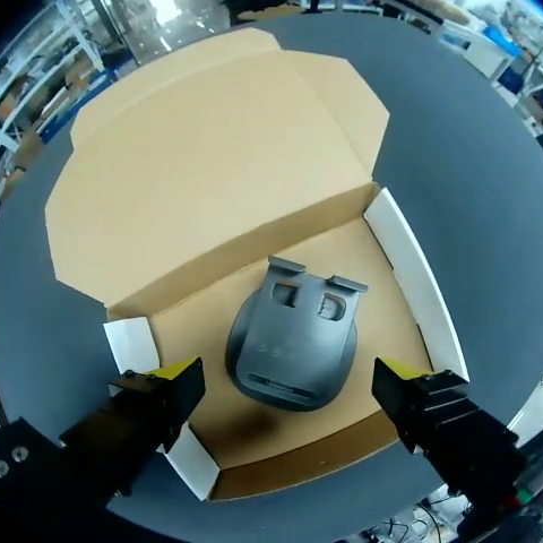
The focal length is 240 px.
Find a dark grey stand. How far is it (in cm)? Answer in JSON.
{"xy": [291, 350], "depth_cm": 13.5}
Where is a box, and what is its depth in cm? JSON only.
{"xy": [210, 171], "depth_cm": 12.6}
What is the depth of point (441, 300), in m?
0.123
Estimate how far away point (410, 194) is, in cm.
17.3
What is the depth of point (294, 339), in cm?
13.6
